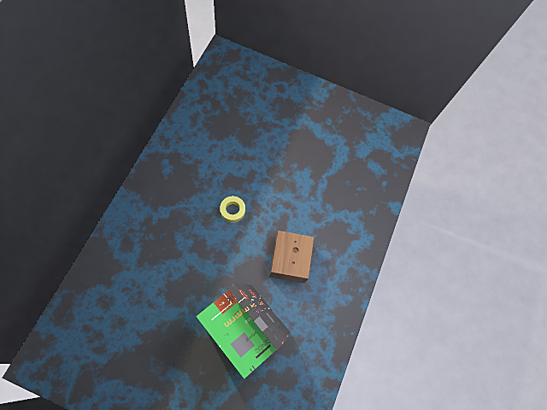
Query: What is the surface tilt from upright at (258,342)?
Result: approximately 90 degrees
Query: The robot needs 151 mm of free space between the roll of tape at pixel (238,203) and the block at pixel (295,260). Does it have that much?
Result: no
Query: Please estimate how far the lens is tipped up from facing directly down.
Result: approximately 21 degrees
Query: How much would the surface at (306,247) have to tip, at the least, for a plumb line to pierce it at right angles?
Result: approximately 0 degrees
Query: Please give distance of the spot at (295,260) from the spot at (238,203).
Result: approximately 186 mm
